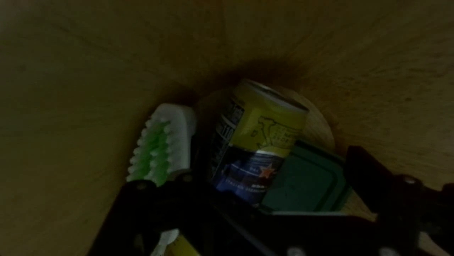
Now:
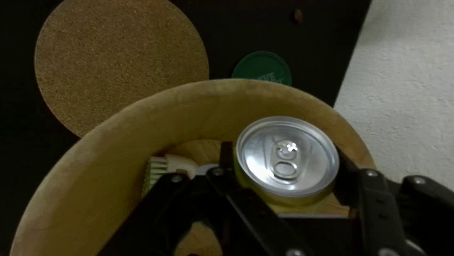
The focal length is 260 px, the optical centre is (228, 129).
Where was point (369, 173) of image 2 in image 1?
on the gripper
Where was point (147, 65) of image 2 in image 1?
out of view
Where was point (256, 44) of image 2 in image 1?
out of view
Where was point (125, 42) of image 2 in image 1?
out of view
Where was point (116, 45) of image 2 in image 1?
out of view
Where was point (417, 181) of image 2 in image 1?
on the gripper
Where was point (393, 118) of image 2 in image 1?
out of view
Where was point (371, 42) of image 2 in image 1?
out of view
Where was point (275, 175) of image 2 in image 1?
out of view
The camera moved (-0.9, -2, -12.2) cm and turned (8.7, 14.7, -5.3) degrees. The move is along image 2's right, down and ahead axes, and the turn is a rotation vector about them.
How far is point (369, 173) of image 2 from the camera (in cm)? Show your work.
Same point in image 1: it moves with the camera, so can't triangulate
Estimated depth ≈ 12.2 cm
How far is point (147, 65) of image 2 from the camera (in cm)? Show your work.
Same point in image 1: out of view, so can't triangulate
Estimated depth ≈ 29.9 cm
